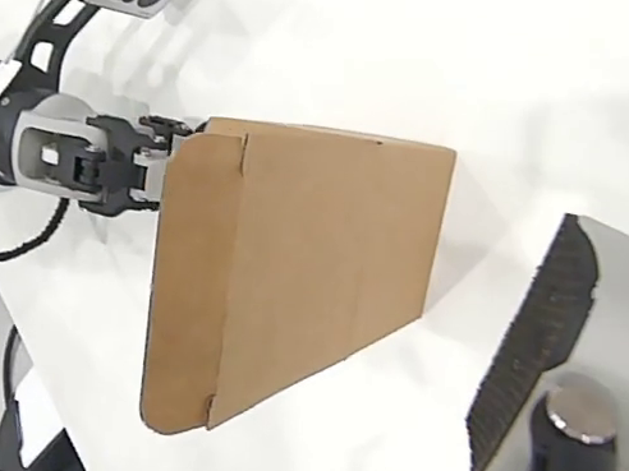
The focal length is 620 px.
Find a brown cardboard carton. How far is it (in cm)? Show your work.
Pixel: (297, 241)
Opposite edges: (285, 387), (314, 128)
Size in pixels = √((314 - 285)² + (387 - 128)²) = 261 px
True size ≈ 7.9 cm
Depth = focal length × true size / size in pixels = 620 × 7.9 / 261 = 18.8 cm
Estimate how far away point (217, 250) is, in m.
0.153
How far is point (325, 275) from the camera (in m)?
0.196
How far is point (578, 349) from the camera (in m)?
0.083
